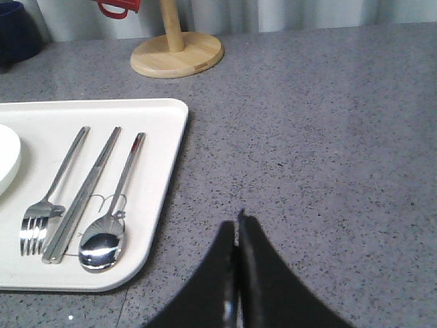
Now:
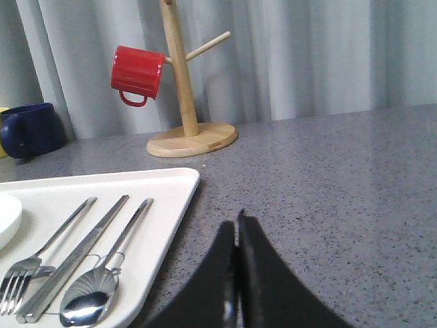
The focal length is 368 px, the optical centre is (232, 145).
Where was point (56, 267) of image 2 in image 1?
[66, 208]
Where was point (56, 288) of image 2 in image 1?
[71, 231]
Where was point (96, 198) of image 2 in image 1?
[89, 128]
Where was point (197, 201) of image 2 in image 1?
[187, 137]
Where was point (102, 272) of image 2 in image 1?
[110, 219]
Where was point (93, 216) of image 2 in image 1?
[90, 150]
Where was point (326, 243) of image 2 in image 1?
[302, 193]
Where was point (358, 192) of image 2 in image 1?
[335, 136]
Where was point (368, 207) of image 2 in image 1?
[342, 156]
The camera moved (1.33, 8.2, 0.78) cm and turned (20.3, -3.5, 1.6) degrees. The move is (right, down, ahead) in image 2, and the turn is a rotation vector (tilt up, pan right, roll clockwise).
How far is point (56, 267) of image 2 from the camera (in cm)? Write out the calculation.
Match in image 1: (66, 208)
Lens distortion: small
Corrected for the turn = (66, 208) rotated by (-20.3, 3.5, -1.6) degrees = (76, 359)
Shift in y = 359 - 267 = 92 px
Pixels from centre = 359 - 145 = 214 px
Depth = (focal length * move down - pixels from centre * move ahead) / shift = (368 * 8.2 - 214 * 0.78) / 92 = (3017.6 - 166.92) / 92 = 2850.68 / 92 = 31.0 cm
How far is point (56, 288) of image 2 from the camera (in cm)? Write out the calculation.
Match in image 1: (71, 231)
Lens distortion: small
Corrected for the turn = (71, 231) rotated by (-20.3, 3.5, -1.6) degrees = (78, 389)
Shift in y = 389 - 288 = 101 px
Pixels from centre = 389 - 145 = 244 px
Depth = (focal length * move down - pixels from centre * move ahead) / shift = (368 * 8.2 - 244 * 0.78) / 101 = (3017.6 - 190.32) / 101 = 2827.28 / 101 = 28.0 cm
